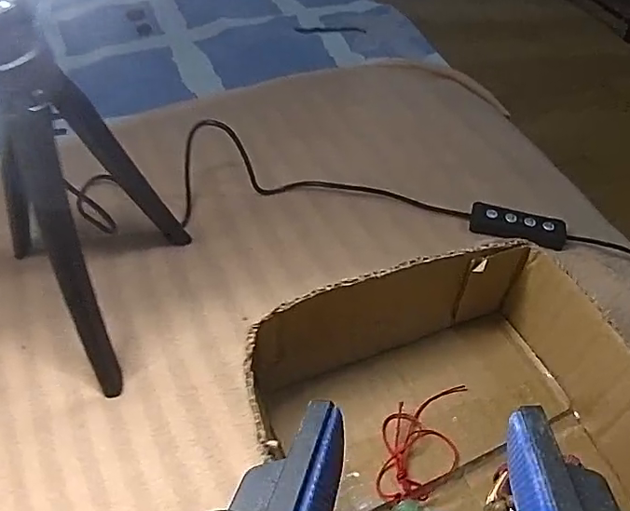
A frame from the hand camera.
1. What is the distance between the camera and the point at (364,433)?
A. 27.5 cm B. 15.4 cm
A. 27.5 cm
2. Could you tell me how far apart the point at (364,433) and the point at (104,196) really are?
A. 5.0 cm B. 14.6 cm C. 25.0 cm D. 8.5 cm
C. 25.0 cm
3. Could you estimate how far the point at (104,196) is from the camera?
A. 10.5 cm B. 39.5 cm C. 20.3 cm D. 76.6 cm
B. 39.5 cm
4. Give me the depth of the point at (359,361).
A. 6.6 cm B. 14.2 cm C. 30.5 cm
C. 30.5 cm
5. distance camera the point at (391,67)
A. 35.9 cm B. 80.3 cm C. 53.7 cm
C. 53.7 cm
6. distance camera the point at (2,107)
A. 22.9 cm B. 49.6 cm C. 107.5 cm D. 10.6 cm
A. 22.9 cm
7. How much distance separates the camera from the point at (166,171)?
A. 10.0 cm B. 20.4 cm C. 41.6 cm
C. 41.6 cm
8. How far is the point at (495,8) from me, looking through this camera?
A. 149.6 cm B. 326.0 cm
A. 149.6 cm
